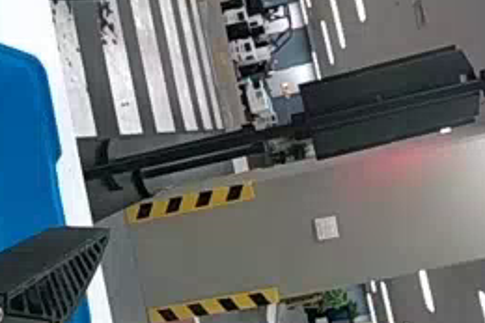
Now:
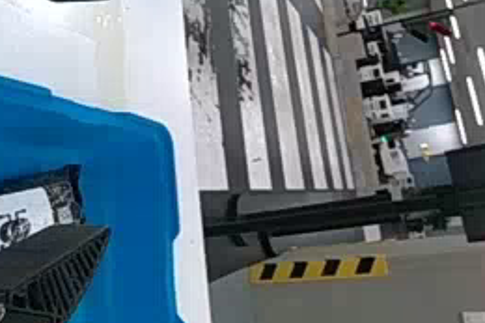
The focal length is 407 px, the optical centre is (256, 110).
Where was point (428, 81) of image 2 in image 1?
[288, 24]
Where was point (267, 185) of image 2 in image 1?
[138, 129]
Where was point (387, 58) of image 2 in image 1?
[250, 1]
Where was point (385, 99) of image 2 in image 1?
[249, 42]
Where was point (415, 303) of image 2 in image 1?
[277, 218]
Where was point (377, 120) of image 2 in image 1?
[243, 62]
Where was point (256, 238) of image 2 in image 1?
[130, 179]
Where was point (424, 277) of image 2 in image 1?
[284, 195]
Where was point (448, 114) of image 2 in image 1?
[306, 55]
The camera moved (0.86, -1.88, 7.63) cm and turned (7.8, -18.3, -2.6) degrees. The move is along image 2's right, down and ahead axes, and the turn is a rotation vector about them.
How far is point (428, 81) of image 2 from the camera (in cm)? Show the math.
Match in image 1: (288, 24)
Lens distortion: small
Corrected for the turn = (288, 24) rotated by (-7.8, 18.3, 2.6) degrees = (428, 81)
Disparity in x = 428 − 428 = 0 px, too small to triangulate
Depth by eye ≈ 999.4 cm
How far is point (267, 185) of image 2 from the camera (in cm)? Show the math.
Match in image 1: (138, 129)
Lens distortion: small
Corrected for the turn = (138, 129) rotated by (-7.8, 18.3, 2.6) degrees = (269, 181)
Disparity in y = 181 − 185 = -4 px, too small to triangulate
Depth by eye ≈ 300.1 cm
